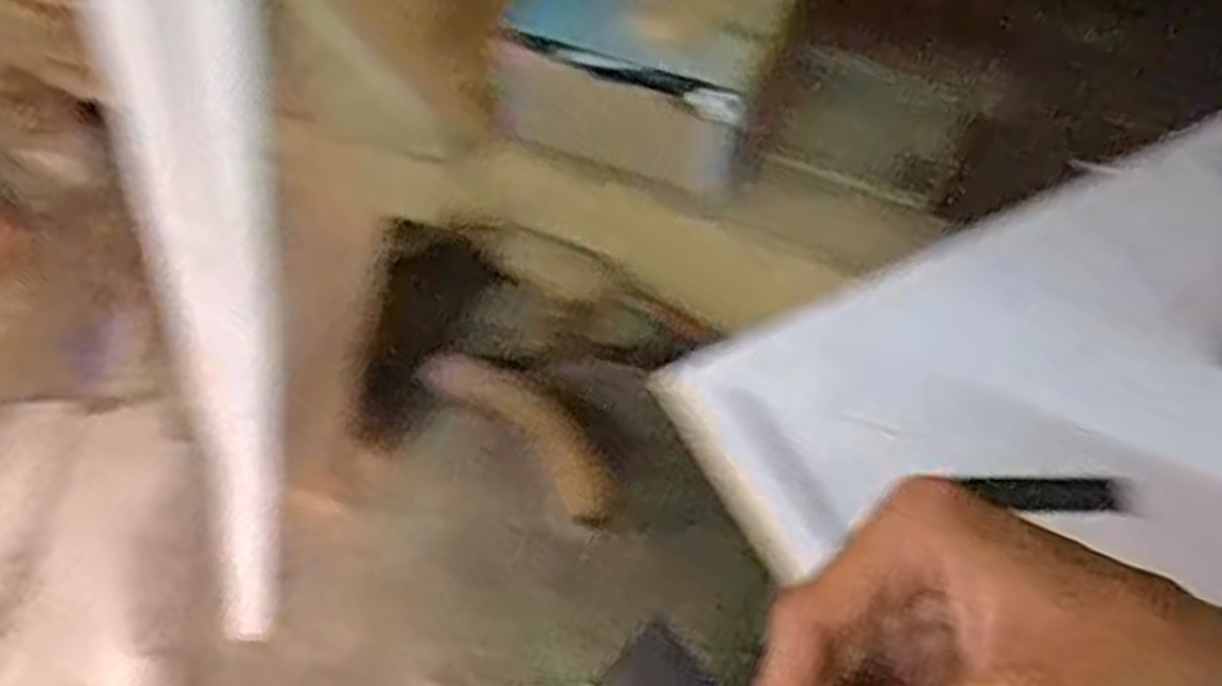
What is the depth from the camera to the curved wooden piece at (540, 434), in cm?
105.6
